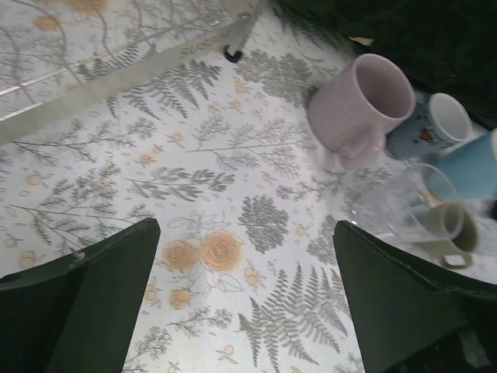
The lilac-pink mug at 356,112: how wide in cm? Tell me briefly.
Approximately 8.9 cm.

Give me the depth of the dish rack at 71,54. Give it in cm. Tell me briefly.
It's about 30.4 cm away.

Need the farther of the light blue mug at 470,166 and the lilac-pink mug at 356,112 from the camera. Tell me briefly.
That would be the light blue mug.

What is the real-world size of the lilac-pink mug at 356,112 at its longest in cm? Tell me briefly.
I'd put the lilac-pink mug at 356,112 at 12.7 cm.

